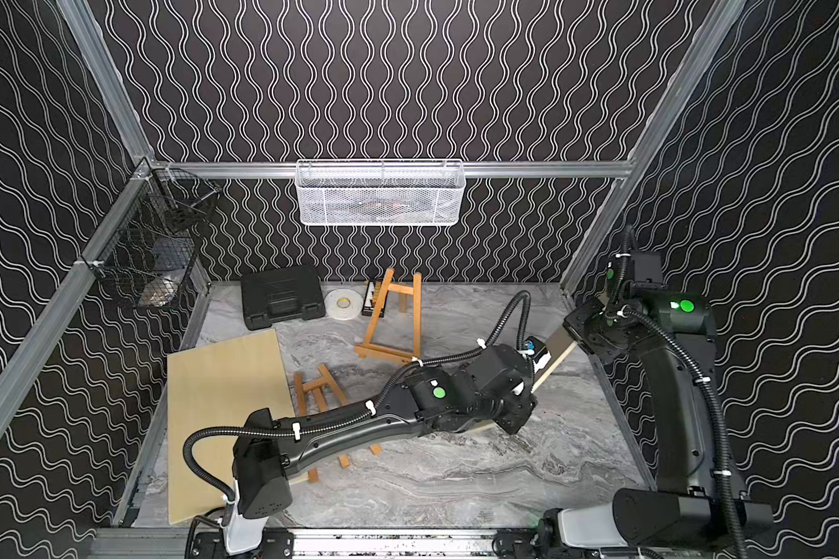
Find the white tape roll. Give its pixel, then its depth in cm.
(340, 304), 117.9 cm
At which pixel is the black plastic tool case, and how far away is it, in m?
(268, 297), 1.120 m
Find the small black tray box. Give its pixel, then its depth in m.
(366, 310), 1.143 m
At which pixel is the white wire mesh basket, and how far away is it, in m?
(399, 188), 0.611 m
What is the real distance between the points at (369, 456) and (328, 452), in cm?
45.4
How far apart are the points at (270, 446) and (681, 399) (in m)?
0.495
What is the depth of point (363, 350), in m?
1.020
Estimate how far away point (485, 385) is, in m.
0.502
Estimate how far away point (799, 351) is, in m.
0.573
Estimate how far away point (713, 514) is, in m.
0.438
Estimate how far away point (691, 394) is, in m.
0.427
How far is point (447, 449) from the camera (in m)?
0.901
